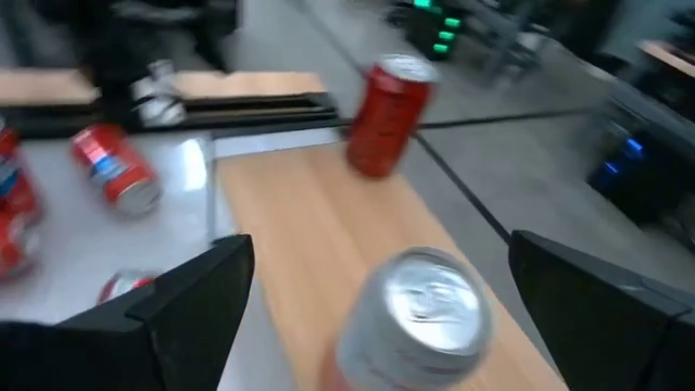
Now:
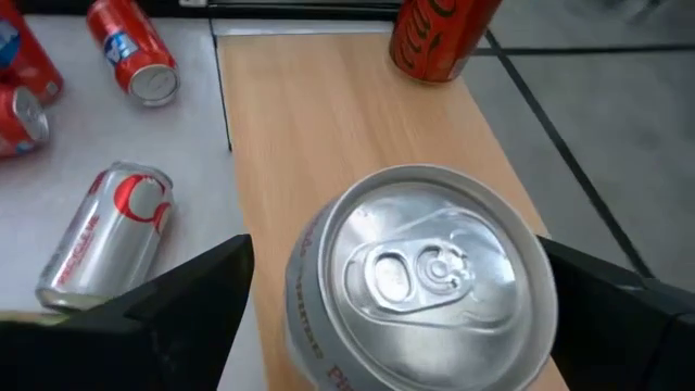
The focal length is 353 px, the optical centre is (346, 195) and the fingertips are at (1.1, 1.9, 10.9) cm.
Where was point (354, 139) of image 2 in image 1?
[333, 230]
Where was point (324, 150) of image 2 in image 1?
[313, 241]
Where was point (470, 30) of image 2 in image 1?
[404, 133]
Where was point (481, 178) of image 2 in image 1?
[428, 246]
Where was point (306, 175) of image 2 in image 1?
[305, 262]
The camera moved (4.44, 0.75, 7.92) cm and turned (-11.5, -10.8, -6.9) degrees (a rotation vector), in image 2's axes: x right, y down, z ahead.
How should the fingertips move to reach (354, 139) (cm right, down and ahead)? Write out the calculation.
Match in image 1: (333, 230)
Lens distortion: small
With the camera's turn undone = (333, 230) rotated by (11.5, 10.8, 6.9) degrees = (400, 161)
Disparity in x = 400 - 354 = 46 px
Pixels from centre = 400 - 346 = 54 px
Depth = (focal length * move right - pixels from centre * move ahead) / disparity = (353 * 4.44 - 54 * 7.92) / 46 = (1567.32 - 427.68) / 46 = 1139.64 / 46 = 24.8 cm
Right of the camera = (x - centre x) * depth / focal length = (354 - 346) * 24.8 / 353 = 0.6 cm
Down from the camera = (y - centre y) * depth / focal length = (139 - 195) * 24.8 / 353 = -3.9 cm
From the fingertips = (right, down, depth) - fingertips = (0.6, -3.9, 24.8) - (1.1, 1.9, 10.9) = (-0.5, -5.8, 13.9) cm
Between the fingers? no
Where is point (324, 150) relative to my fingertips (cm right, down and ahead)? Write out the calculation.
Match in image 1: (313, 241)
Lens distortion: small
With the camera's turn undone = (313, 241) rotated by (11.5, 10.8, 6.9) degrees = (379, 170)
Disparity in x = 379 - 324 = 55 px
Pixels from centre = 379 - 346 = 33 px
Depth = (focal length * move right - pixels from centre * move ahead) / disparity = (353 * 4.44 - 33 * 7.92) / 55 = (1567.32 - 261.36) / 55 = 1305.96 / 55 = 23.7 cm
Right of the camera = (x - centre x) * depth / focal length = (324 - 346) * 23.7 / 353 = -1.5 cm
Down from the camera = (y - centre y) * depth / focal length = (150 - 195) * 23.7 / 353 = -3.0 cm
From the fingertips = (right, down, depth) - fingertips = (-1.5, -3.0, 23.7) - (1.1, 1.9, 10.9) = (-2.6, -4.9, 12.8) cm
Between the fingers? no
